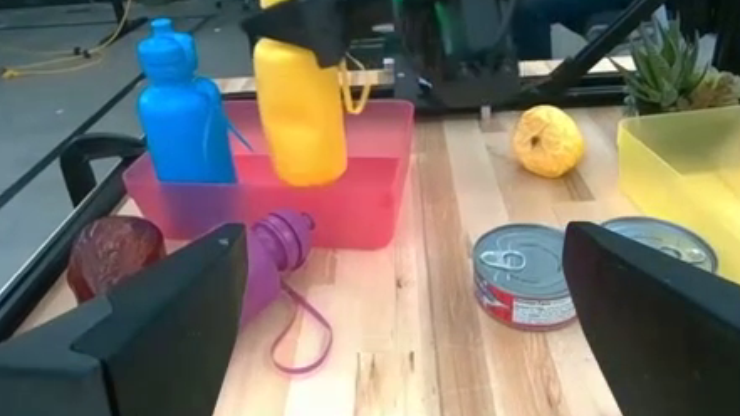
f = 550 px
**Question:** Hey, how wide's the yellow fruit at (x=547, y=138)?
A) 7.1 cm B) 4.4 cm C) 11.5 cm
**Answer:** A

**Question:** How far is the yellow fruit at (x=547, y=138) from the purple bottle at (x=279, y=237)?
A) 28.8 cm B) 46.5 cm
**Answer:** A

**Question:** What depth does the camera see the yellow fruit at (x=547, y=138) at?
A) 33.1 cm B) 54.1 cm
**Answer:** B

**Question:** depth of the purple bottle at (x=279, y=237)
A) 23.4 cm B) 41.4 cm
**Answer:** B

